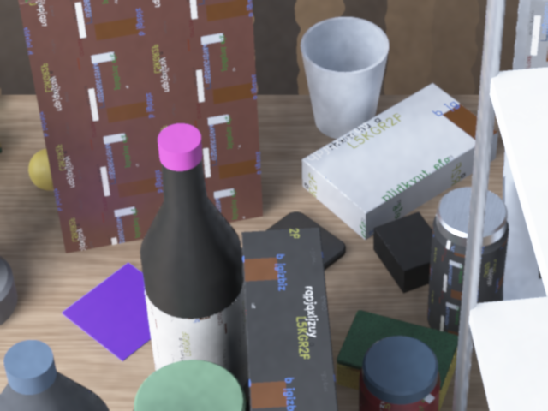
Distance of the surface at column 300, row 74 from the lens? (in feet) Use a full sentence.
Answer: The camera sees the surface at column 300, row 74 at a depth of 6.2 feet.
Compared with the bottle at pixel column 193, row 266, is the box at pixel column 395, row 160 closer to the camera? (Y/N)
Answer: N
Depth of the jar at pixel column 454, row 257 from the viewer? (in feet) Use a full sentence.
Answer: Along the camera's viewing axis, the jar at pixel column 454, row 257 is 4.1 feet out.
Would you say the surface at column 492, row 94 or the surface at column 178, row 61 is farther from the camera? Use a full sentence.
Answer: Between the surface at column 178, row 61 and the surface at column 492, row 94, the one that lies farther from the camera is the surface at column 178, row 61.
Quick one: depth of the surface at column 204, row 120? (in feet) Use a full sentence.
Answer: The surface at column 204, row 120 sits 4.4 feet from the camera.
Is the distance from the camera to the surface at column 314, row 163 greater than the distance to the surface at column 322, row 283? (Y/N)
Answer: Y
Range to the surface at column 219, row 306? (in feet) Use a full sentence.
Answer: The range from the camera to the surface at column 219, row 306 is 3.9 feet.
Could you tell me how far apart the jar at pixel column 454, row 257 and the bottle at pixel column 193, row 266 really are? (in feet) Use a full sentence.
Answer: Going straight from the jar at pixel column 454, row 257 to the bottle at pixel column 193, row 266 covers 0.8 feet.
